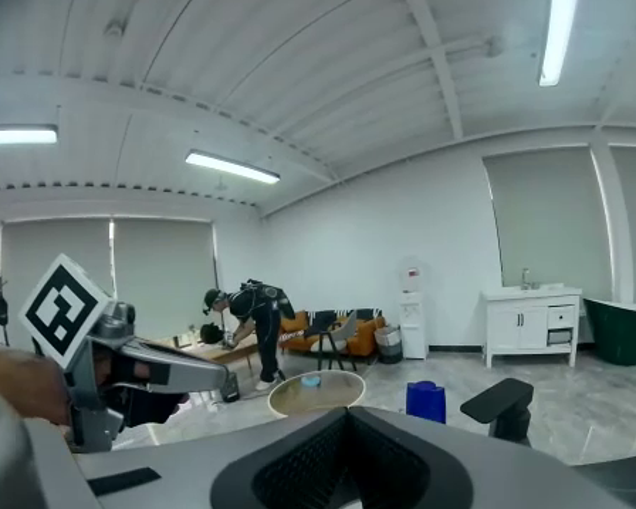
measured depth of the spot at x=452, y=378 (cm) ... 157
camera-nearest of the spot at x=300, y=268 and the spot at x=295, y=359 ... spot at x=295, y=359
depth of the spot at x=196, y=135 (cm) ... 208
the spot at x=401, y=105 distance from viewpoint (cm) ... 199
the spot at x=464, y=304 depth estimate (cm) ... 215
